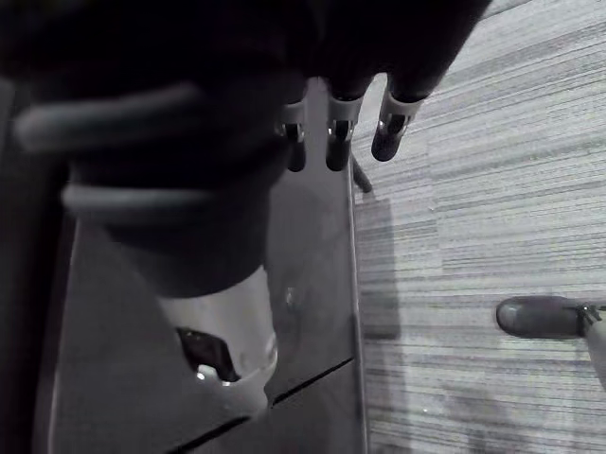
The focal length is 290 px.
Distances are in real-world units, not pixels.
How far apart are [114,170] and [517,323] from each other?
62.1 cm

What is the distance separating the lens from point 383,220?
2.125 feet

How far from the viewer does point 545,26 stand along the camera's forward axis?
0.57 m

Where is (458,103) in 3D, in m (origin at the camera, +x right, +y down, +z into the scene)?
(0.360, -0.294, 0.625)

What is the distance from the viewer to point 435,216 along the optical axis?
0.60 m

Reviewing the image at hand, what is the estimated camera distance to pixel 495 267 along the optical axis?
52.3cm

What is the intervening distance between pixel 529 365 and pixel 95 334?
2.015ft

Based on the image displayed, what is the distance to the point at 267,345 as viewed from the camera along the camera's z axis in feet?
0.26

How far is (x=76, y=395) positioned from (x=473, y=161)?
69.1 centimetres

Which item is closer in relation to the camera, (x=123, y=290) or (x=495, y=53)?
(x=123, y=290)

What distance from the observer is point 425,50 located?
67 millimetres

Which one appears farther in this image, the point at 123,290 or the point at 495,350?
the point at 495,350

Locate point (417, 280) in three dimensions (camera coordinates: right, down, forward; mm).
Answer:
(251, 88, 585)

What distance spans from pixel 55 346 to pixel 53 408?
0.02 meters

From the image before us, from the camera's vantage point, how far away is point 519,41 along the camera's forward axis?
591 millimetres

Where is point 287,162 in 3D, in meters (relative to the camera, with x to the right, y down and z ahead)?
(-0.002, -0.017, 0.063)

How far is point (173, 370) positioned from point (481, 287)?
553 mm

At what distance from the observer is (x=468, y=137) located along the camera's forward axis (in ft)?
1.97

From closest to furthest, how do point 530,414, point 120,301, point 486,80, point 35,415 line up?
point 35,415 → point 120,301 → point 530,414 → point 486,80

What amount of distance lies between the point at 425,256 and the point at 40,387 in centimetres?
60.4

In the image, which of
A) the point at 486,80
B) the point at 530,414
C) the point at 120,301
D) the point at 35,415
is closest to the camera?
the point at 35,415

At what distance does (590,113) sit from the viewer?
1.651 feet

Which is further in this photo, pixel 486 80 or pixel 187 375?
pixel 486 80
